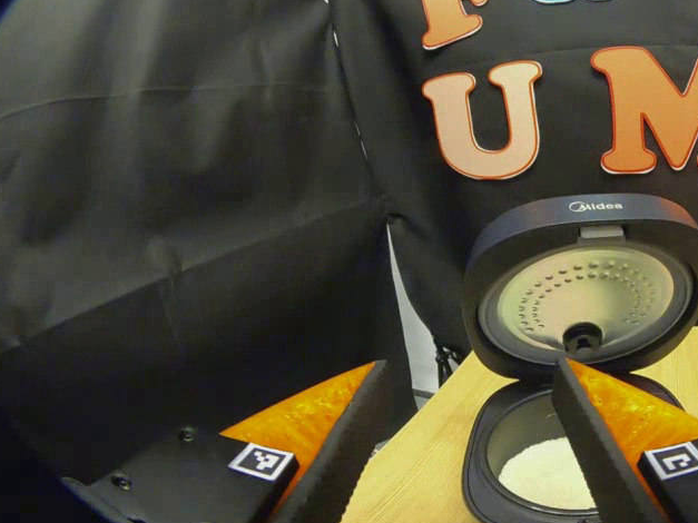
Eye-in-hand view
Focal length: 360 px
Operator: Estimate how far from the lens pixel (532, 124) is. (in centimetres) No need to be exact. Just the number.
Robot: 66
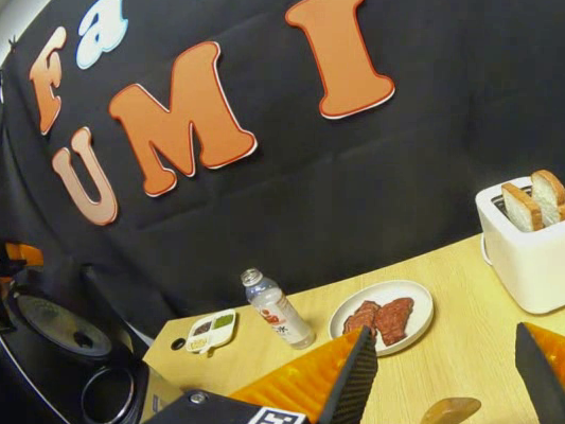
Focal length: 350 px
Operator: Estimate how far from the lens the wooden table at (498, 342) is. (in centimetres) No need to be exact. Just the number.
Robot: 38
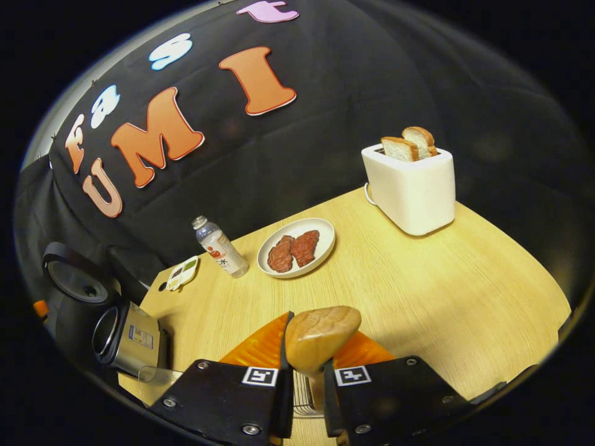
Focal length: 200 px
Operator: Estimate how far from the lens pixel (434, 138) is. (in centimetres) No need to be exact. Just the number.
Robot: 53
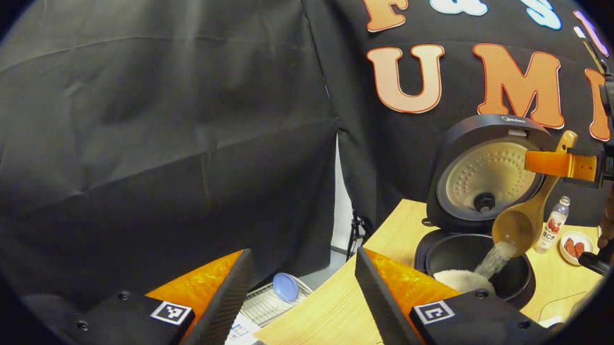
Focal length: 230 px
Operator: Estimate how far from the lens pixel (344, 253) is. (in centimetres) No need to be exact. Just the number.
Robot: 148
